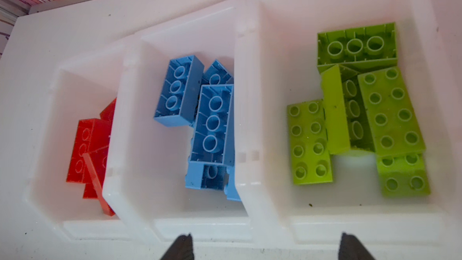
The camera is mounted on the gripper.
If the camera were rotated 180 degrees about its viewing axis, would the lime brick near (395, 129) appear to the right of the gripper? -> no
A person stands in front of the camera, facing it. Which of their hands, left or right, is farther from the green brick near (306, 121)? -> right
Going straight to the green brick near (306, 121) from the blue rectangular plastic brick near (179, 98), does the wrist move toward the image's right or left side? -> right
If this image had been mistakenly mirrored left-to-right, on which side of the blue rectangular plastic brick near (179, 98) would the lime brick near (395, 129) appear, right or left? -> left
